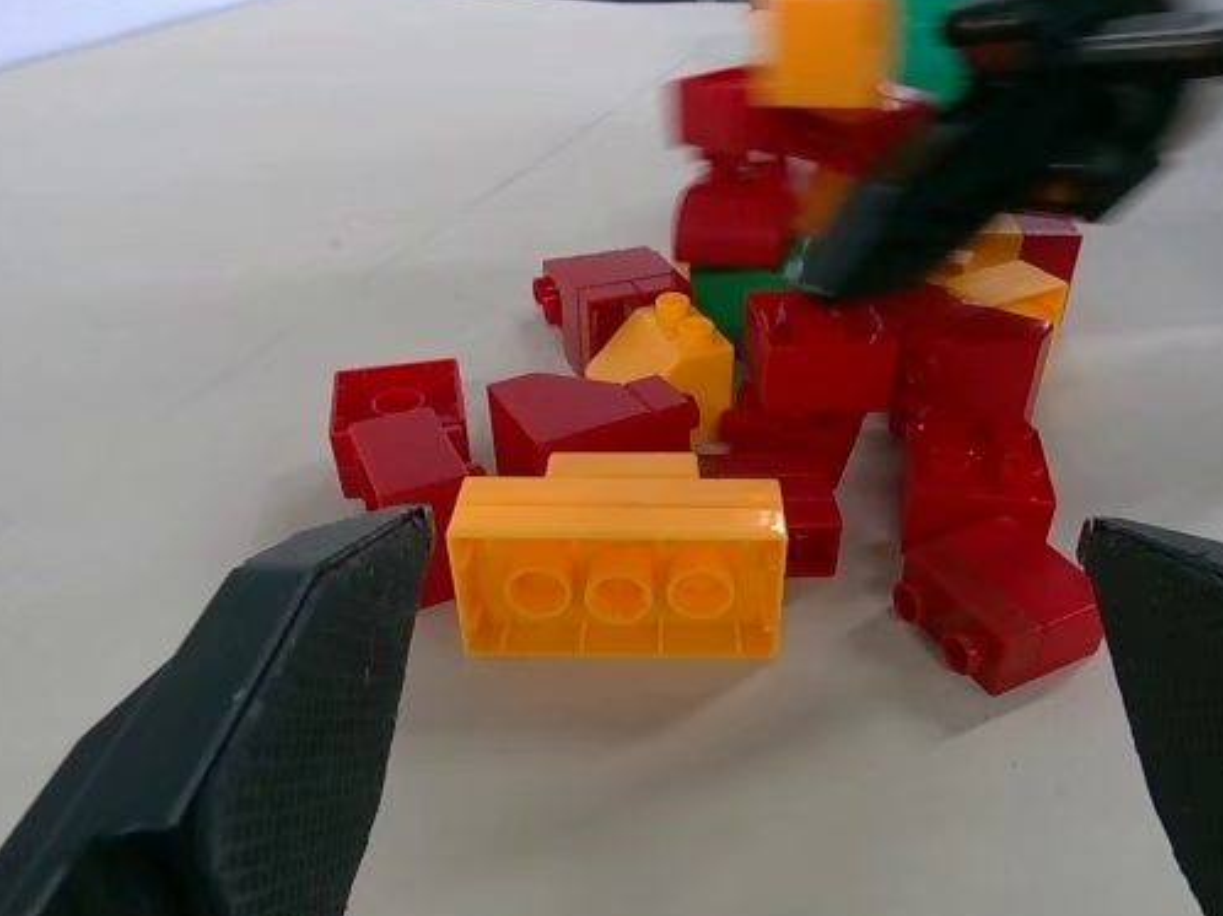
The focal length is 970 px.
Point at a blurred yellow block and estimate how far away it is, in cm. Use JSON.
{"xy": [828, 28], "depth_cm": 19.4}
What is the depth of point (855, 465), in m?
0.23
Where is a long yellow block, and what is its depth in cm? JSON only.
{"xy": [617, 566], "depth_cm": 15.7}
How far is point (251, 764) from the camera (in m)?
0.06
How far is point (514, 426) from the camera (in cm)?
18.7
